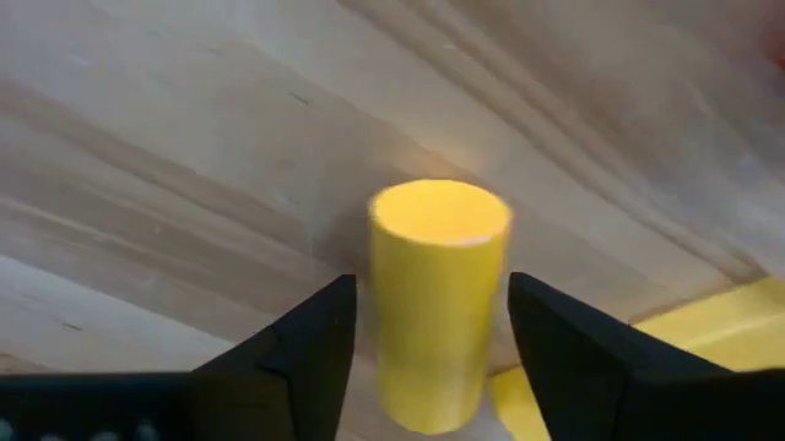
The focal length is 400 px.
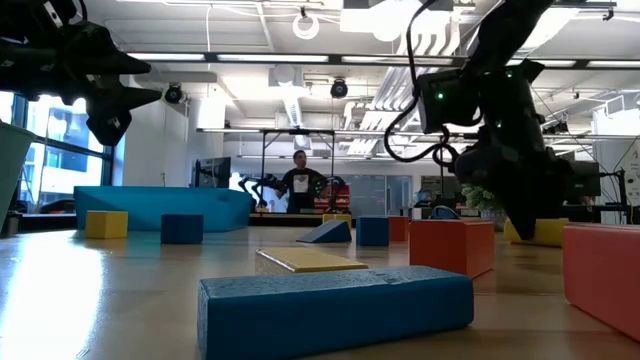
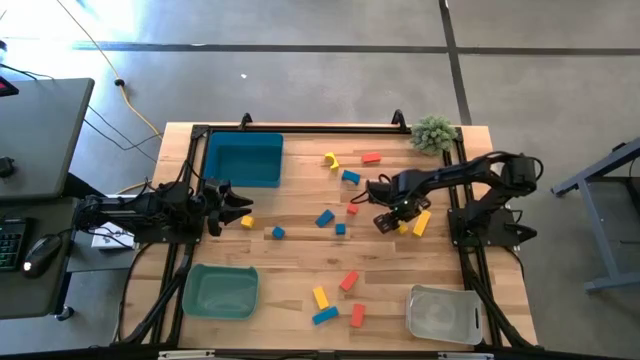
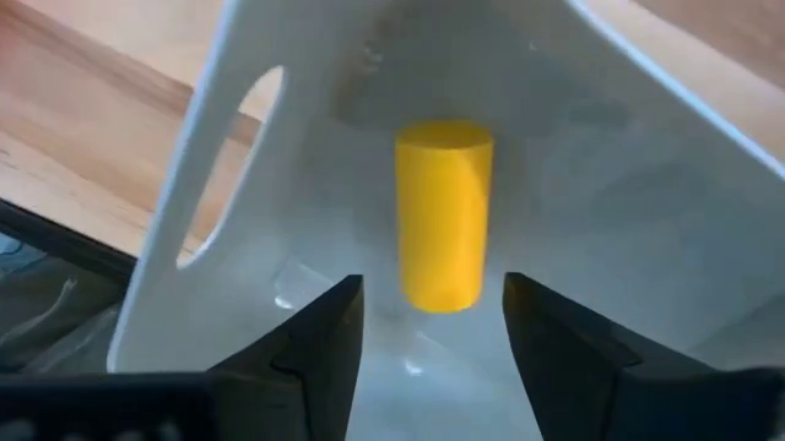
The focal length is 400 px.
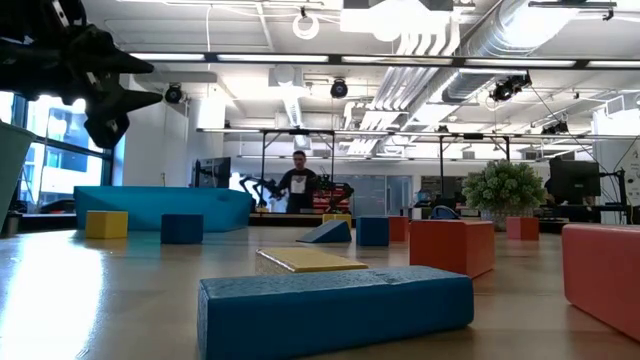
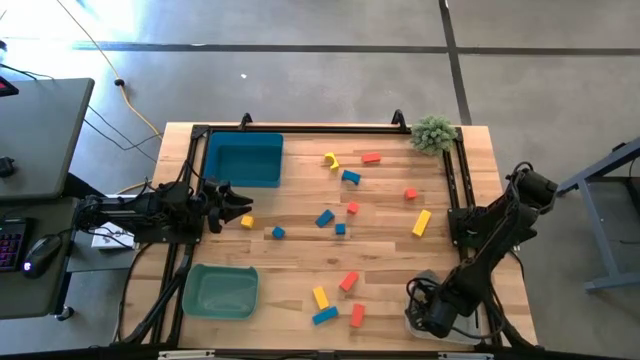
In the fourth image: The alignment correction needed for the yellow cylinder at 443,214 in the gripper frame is 0.3 cm right and 1.3 cm up.
